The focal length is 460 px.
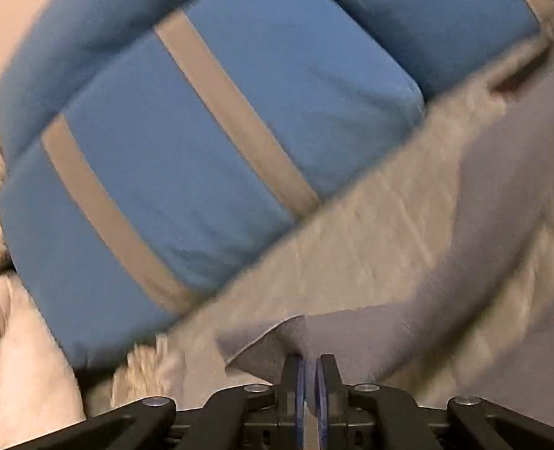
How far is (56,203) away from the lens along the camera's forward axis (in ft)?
1.921

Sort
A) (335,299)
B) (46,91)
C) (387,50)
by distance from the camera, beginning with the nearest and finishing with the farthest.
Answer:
(335,299) → (387,50) → (46,91)

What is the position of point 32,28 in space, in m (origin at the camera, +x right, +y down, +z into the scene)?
(-0.463, -0.378, 0.727)

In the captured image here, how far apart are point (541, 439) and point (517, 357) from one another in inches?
5.74

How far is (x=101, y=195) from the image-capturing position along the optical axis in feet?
1.873

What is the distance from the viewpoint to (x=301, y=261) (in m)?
0.504

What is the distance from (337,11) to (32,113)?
1.710 feet

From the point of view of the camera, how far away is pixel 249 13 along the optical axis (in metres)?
0.548

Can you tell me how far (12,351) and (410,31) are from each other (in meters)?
0.644

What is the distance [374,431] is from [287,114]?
1.565 feet

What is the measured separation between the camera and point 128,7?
62.9cm

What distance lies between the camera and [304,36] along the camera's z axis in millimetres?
533

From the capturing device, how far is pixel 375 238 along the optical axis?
0.420m

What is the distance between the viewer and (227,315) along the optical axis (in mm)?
538

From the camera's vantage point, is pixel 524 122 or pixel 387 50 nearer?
pixel 524 122

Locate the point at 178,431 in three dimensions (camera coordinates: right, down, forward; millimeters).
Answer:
(-21, 43, 89)

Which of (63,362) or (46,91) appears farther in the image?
(46,91)

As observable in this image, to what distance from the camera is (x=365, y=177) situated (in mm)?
536

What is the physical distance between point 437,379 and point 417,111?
370 mm

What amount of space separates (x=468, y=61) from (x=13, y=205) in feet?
2.159

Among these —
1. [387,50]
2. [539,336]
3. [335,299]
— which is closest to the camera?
[539,336]

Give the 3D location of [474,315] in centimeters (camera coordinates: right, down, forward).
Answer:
(11.6, 5.2, 25.0)
